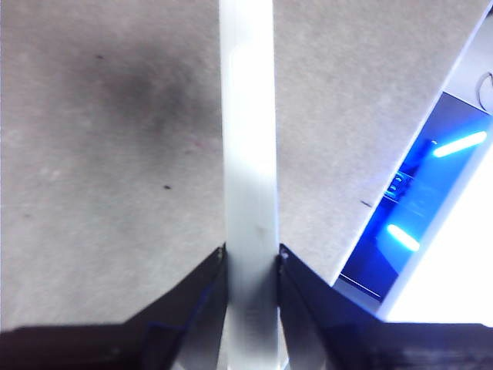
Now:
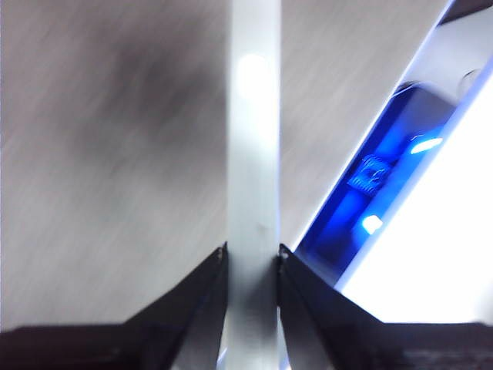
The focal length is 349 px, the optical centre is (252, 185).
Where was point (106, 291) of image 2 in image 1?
hidden
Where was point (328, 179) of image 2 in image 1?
[380, 183]
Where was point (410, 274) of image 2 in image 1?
[469, 275]
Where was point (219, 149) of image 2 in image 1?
hidden
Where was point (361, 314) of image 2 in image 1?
on the gripper
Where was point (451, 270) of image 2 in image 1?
out of view
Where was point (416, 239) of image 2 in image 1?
[474, 239]
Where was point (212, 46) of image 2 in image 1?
hidden
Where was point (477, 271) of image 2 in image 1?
out of view
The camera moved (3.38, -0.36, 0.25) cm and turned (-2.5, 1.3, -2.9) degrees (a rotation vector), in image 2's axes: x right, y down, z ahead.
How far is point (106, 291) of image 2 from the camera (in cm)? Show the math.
In image 1: hidden, so can't triangulate
Depth by eye ≈ 29.2 cm
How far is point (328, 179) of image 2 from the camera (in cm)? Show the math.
In image 1: (380, 183)
Lens distortion: small
Without the rotation = (380, 183) rotated by (2.5, -1.3, 2.9) degrees = (372, 174)
Disparity in x = 372 - 328 = 44 px
Pixels from centre = 372 - 252 = 120 px
Depth = (focal length × move right - pixels from centre × move ahead) / disparity = (349 × 3.38 - 120 × 0.25) / 44 = (1179.62 - 30) / 44 = 1149.62 / 44 = 26.1 cm
